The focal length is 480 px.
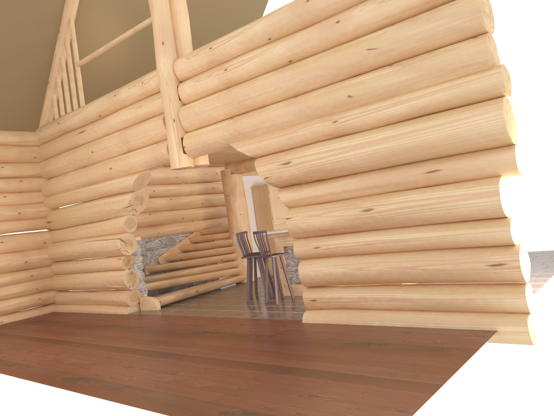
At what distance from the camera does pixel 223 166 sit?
14.0 metres

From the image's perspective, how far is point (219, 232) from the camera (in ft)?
41.8

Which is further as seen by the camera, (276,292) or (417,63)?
(276,292)

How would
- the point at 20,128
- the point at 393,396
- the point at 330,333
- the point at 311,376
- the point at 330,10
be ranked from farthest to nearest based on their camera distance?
the point at 20,128 > the point at 330,10 > the point at 330,333 > the point at 311,376 > the point at 393,396

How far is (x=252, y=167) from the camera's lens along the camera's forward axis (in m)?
11.8

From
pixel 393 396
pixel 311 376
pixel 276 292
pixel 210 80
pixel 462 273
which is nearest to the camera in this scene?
pixel 393 396

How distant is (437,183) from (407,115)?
89 cm

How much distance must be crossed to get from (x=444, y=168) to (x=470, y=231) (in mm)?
769

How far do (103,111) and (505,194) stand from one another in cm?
784

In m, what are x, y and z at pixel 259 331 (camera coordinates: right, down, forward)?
(-0.24, 1.70, 6.59)

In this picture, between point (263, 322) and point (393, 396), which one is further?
point (263, 322)

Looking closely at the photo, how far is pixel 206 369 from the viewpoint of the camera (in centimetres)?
520

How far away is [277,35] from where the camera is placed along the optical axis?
6.96 meters

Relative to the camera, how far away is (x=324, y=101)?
20.9 ft

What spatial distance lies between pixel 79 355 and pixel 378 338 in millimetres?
4112

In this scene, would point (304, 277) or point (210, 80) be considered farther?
point (210, 80)

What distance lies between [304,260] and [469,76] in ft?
10.5

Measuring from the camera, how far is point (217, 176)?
44.7ft

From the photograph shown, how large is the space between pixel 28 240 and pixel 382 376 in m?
9.85

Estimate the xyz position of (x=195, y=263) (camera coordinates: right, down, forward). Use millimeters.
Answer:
(-2026, 1371, 11859)

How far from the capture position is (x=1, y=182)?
35.8 feet

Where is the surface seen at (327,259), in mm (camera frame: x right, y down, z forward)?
(688, 711, 6598)

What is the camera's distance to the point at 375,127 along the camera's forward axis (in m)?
6.09
